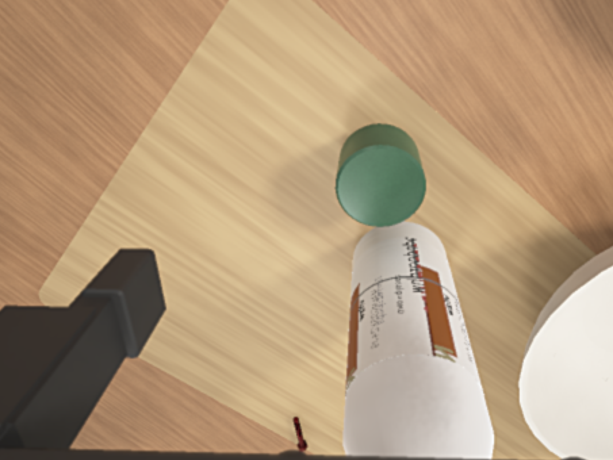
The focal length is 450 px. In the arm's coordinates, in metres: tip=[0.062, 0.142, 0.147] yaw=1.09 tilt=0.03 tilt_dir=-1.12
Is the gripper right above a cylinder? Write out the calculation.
Cylinder: pixel (380, 176)
Where the gripper would land: (385, 155)
Gap right in the picture ~ -0.002 m
Gap up in the picture ~ -0.009 m
Picture right, in the arm's axes = (cos(yaw), sin(yaw)) = (cos(1.09), sin(1.09)) = (0.462, 0.887)
Picture up, in the arm's axes = (-sin(yaw), cos(yaw)) = (-0.887, 0.462)
Move = gap right * picture right + gap up * picture up = -0.002 * (0.462, 0.887) + (-0.009) * (-0.887, 0.462) = (0.007, -0.006) m
New position = tip + move = (0.062, 0.142) + (0.007, -0.006) = (0.069, 0.136) m
Length of the move = sqrt(0.007**2 + (-0.006)**2) = 0.009 m
Lined up (within 0.02 m)? 0.009 < 0.02, so yes
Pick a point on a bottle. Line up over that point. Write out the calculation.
Bottle: pixel (410, 353)
Where the gripper would land: (385, 155)
Gap right in the picture ~ 0.008 m
Gap up in the picture ~ -0.046 m
Picture right, in the arm's axes = (cos(yaw), sin(yaw)) = (cos(1.09), sin(1.09)) = (0.462, 0.887)
Picture up, in the arm's axes = (-sin(yaw), cos(yaw)) = (-0.887, 0.462)
Move = gap right * picture right + gap up * picture up = 0.008 * (0.462, 0.887) + (-0.046) * (-0.887, 0.462) = (0.044, -0.014) m
New position = tip + move = (0.062, 0.142) + (0.044, -0.014) = (0.106, 0.128) m
Length of the move = sqrt(0.044**2 + (-0.014)**2) = 0.046 m
Lined up to begin with (within 0.02 m)? 0.046 >= 0.02, so no
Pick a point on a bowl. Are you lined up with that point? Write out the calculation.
Bowl: pixel (612, 370)
Where the gripper would land: (385, 155)
Gap right in the picture ~ 0.136 m
Gap up in the picture ~ -0.135 m
Picture right, in the arm's axes = (cos(yaw), sin(yaw)) = (cos(1.09), sin(1.09)) = (0.462, 0.887)
Picture up, in the arm's axes = (-sin(yaw), cos(yaw)) = (-0.887, 0.462)
Move = gap right * picture right + gap up * picture up = 0.136 * (0.462, 0.887) + (-0.135) * (-0.887, 0.462) = (0.183, 0.058) m
New position = tip + move = (0.062, 0.142) + (0.183, 0.058) = (0.245, 0.200) m
Length of the move = sqrt(0.183**2 + 0.058**2) = 0.192 m
Lined up (within 0.02 m)? 0.192 >= 0.02, so no
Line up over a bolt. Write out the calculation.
Bolt: pixel (299, 436)
Where the gripper would land: (385, 155)
Gap right in the picture ~ -0.045 m
Gap up in the picture ~ -0.208 m
Picture right, in the arm's axes = (cos(yaw), sin(yaw)) = (cos(1.09), sin(1.09)) = (0.462, 0.887)
Picture up, in the arm's axes = (-sin(yaw), cos(yaw)) = (-0.887, 0.462)
Move = gap right * picture right + gap up * picture up = -0.045 * (0.462, 0.887) + (-0.208) * (-0.887, 0.462) = (0.164, -0.136) m
New position = tip + move = (0.062, 0.142) + (0.164, -0.136) = (0.226, 0.006) m
Length of the move = sqrt(0.164**2 + (-0.136)**2) = 0.213 m
Lined up to begin with (within 0.02 m)? 0.213 >= 0.02, so no
